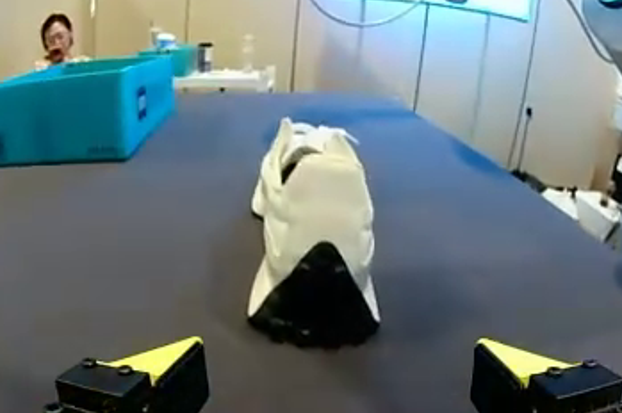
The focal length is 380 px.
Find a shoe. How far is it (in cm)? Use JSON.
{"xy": [307, 221], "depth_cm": 21.2}
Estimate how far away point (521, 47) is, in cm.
218.3
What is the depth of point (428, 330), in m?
0.261
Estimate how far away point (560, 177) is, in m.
2.571
